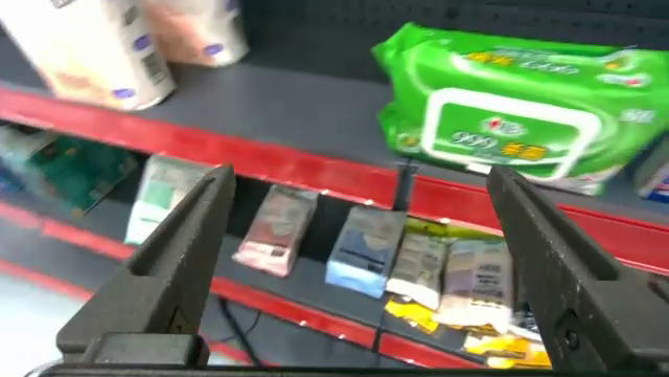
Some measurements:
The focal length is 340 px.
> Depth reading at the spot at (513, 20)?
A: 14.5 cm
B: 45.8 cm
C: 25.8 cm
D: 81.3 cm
B: 45.8 cm
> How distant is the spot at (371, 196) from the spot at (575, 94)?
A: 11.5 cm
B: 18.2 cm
B: 18.2 cm
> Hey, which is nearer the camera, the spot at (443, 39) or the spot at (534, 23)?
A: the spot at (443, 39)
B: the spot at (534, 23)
A: the spot at (443, 39)
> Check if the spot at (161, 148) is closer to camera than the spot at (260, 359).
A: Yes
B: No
A: Yes
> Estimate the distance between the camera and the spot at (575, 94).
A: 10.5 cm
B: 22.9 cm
B: 22.9 cm
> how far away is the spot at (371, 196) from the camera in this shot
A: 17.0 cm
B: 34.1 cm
B: 34.1 cm
